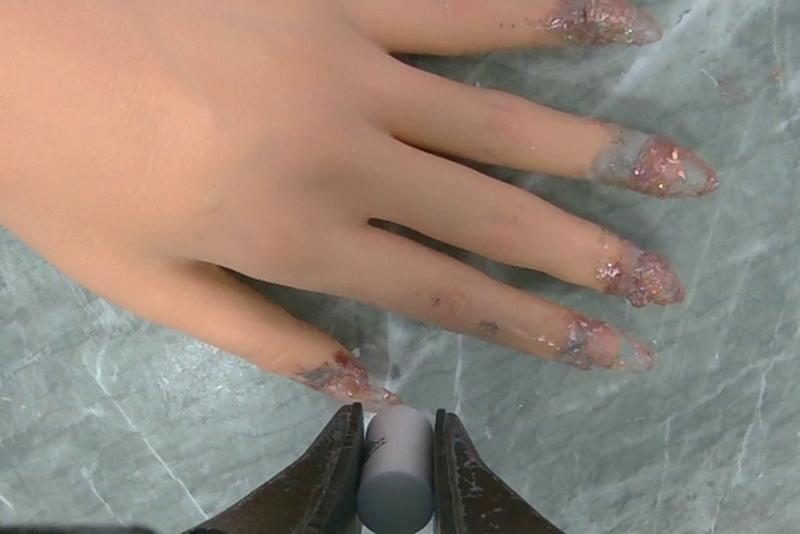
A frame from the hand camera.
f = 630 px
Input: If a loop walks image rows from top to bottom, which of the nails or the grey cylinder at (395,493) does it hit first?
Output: the nails
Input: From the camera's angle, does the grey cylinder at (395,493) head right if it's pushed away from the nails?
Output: no
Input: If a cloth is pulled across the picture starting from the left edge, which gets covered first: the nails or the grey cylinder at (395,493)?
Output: the grey cylinder
